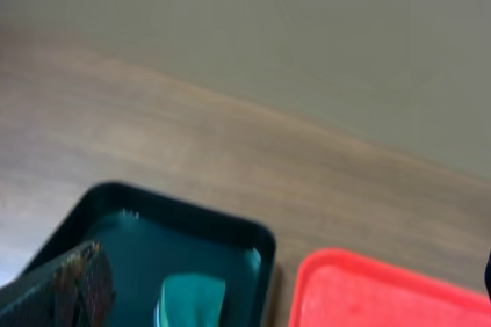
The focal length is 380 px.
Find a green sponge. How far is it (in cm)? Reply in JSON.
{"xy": [192, 291], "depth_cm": 31.2}
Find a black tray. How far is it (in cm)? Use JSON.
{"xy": [164, 237], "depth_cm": 37.5}
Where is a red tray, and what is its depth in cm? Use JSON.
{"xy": [360, 297], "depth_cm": 38.9}
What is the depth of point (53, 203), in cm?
37.3
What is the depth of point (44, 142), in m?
0.430
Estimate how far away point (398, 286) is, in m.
0.412
